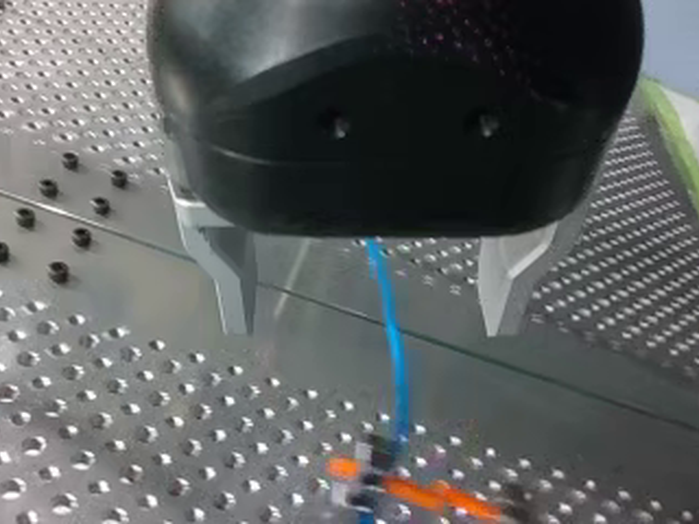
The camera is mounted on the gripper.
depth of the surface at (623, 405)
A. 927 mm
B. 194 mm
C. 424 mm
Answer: C.
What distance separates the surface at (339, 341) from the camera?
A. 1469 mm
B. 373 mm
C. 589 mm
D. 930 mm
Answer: B.
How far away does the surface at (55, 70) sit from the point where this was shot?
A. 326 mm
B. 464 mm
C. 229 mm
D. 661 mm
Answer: B.
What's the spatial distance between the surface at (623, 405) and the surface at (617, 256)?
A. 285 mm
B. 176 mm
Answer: B.
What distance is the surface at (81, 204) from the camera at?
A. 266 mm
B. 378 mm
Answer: B.
